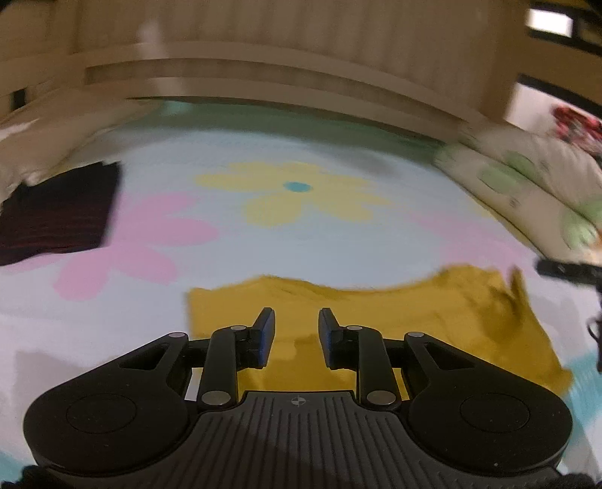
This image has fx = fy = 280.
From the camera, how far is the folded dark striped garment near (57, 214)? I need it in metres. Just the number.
0.281
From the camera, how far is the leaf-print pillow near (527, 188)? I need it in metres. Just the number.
0.538
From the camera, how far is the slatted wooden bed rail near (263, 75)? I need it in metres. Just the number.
0.860
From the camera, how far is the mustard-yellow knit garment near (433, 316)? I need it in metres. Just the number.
0.285
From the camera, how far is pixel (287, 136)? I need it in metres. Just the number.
0.725
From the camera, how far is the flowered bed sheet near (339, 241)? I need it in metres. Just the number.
0.381
